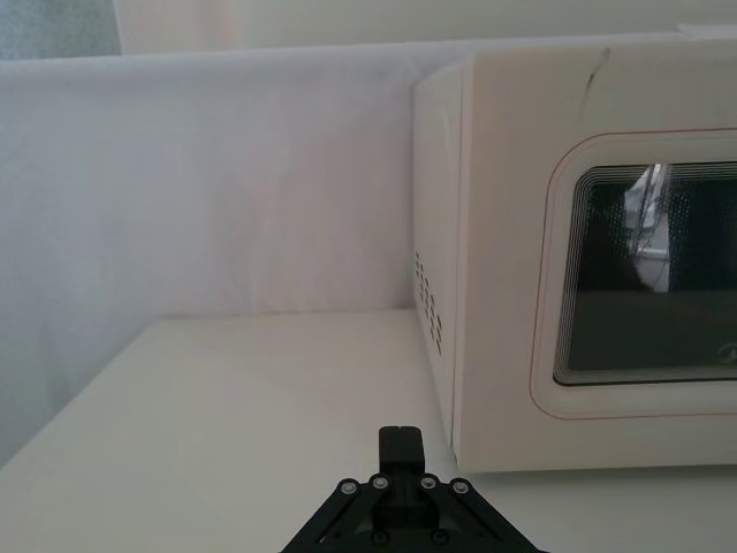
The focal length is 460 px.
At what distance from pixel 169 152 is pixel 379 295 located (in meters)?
0.285

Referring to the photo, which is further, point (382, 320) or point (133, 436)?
point (382, 320)

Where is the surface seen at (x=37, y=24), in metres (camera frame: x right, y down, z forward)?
(-0.485, -0.365, 0.657)

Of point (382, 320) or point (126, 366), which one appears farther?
point (382, 320)

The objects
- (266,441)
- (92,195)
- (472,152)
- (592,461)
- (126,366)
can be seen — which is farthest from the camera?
(92,195)

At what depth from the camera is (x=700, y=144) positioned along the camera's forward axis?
21.3cm

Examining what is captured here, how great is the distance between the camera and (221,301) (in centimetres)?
55.2

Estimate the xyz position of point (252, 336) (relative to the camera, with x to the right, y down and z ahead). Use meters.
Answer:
(-0.132, 0.067, 0.503)

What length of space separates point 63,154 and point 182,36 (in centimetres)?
21.1

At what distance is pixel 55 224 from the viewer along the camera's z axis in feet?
1.697

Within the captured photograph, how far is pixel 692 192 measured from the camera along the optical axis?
0.228 metres

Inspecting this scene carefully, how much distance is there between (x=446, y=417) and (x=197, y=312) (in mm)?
365

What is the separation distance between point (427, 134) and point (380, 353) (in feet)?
0.720

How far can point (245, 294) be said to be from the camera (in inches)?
21.66

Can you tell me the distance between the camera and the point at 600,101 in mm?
205

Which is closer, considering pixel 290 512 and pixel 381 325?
pixel 290 512

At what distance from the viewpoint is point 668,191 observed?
0.745 ft

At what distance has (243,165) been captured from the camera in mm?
500

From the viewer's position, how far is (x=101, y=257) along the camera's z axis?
1.742ft

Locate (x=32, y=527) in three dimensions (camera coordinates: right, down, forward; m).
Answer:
(-0.212, 0.157, 0.284)

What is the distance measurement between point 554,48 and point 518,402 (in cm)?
18.4

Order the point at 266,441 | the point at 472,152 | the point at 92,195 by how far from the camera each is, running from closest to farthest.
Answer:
the point at 472,152, the point at 266,441, the point at 92,195

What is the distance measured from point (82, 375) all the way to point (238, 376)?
28.5cm
